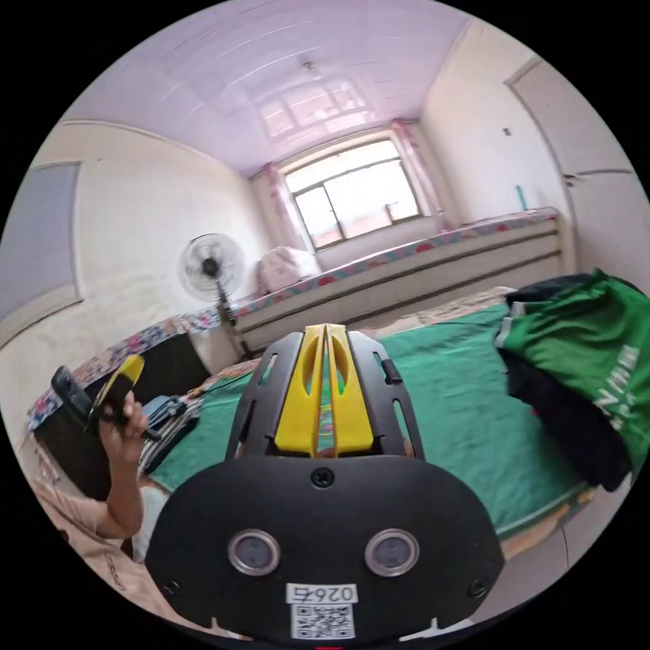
Need to know the nearer one: pixel <186, 333> or pixel <202, 402>. Answer in a sentence. -> Between pixel <202, 402> and pixel <186, 333>, the nearer to the camera turns out to be pixel <202, 402>.
What's the range from the camera to pixel <374, 222>? Answer in a sentence. -> From the look of it, pixel <374, 222> is 159.1 inches from the camera.
closer to camera: pixel <394, 356> or pixel <366, 226>? Answer in a sentence. -> Pixel <394, 356> and pixel <366, 226> differ in depth, and the closer of them is pixel <394, 356>.
distance pixel <394, 356> and pixel <202, 402>
Tell me briefly. -> The 3D distance between pixel <394, 356> and pixel <202, 402> comes to 52.0 inches.
How far does pixel <294, 420> lie from the point of view of this shot? Answer in a sentence. -> From the look of it, pixel <294, 420> is 2.6 inches from the camera.
From where this photo was taken, how far away is pixel <465, 376>? Tell me briefly. -> Along the camera's viewing axis, pixel <465, 376> is 20.7 inches out.
how far is it pixel <366, 226> to pixel <374, 222>
Tell me briefly. -> distance from pixel <366, 226> to pixel <374, 222> is roughly 7.9 inches
